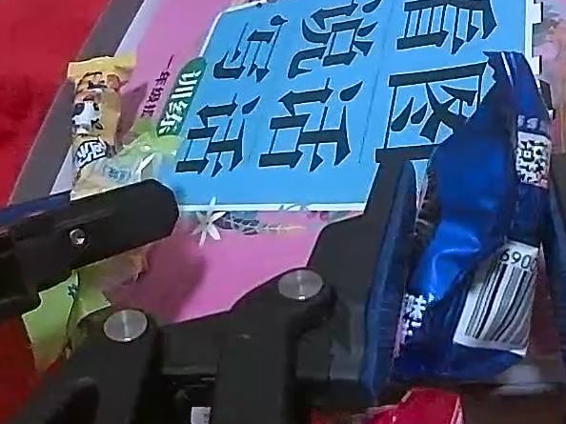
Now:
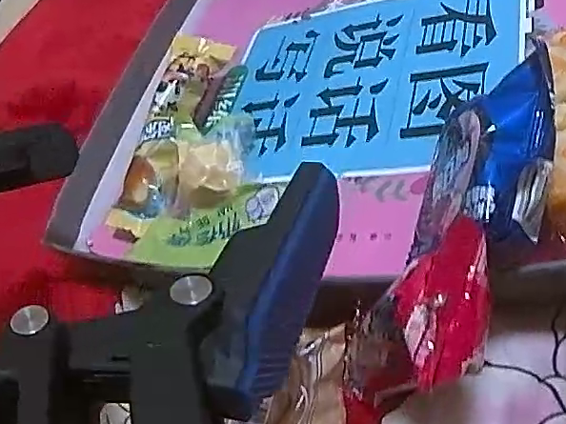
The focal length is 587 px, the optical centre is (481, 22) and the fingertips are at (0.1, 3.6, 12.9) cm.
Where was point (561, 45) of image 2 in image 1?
out of view
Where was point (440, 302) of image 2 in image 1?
out of view
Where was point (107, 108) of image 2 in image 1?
[52, 111]
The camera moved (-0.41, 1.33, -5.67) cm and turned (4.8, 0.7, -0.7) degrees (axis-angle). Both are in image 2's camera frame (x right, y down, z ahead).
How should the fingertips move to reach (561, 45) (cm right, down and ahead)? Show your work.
Match in image 1: out of view, so can't triangulate
Estimated depth ≈ 21.1 cm
Right of the camera = (x - centre x) * depth / focal length = (561 - 481) * 21.1 / 587 = 2.9 cm
Down from the camera = (y - centre y) * depth / focal length = (45 - 22) * 21.1 / 587 = 0.8 cm
From the fingertips = (right, down, depth) - fingertips = (2.9, 0.8, 21.1) - (0.1, 3.6, 12.9) = (2.8, -2.8, 8.2) cm
Is that point where the fingertips would close? no
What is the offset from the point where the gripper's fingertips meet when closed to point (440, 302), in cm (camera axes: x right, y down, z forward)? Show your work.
Match in image 1: out of view, so can't triangulate
Estimated depth ≈ 11.1 cm
Right of the camera ≈ -0.8 cm
Down from the camera ≈ 5.8 cm
From the fingertips = (right, down, depth) - fingertips = (-0.8, 5.8, 11.1) - (0.1, 3.6, 12.9) = (-0.9, 2.2, -1.8) cm
Is that point where the fingertips would close? maybe
